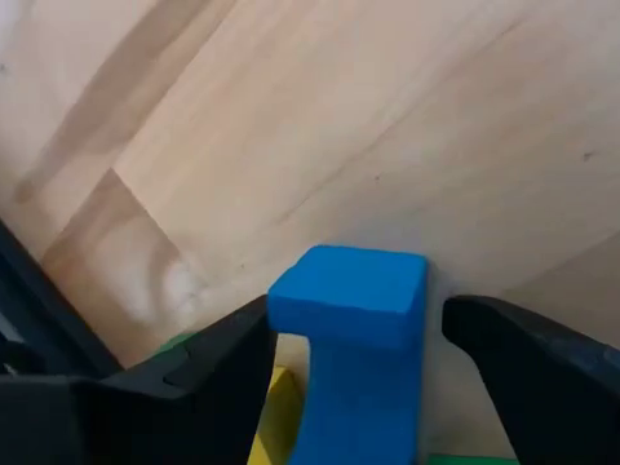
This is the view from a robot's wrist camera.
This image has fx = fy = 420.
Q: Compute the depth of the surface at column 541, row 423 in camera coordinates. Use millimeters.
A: That's 73 millimeters.
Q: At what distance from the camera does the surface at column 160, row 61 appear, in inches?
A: Somewhere near 4.4 inches.
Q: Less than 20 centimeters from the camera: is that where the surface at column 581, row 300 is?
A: yes
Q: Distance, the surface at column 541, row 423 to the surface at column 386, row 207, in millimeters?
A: I'd say 54 millimeters.
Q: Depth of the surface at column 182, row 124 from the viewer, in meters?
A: It's 0.114 meters away.
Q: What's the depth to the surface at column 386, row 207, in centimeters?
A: The camera is 10.0 centimeters from the surface at column 386, row 207.
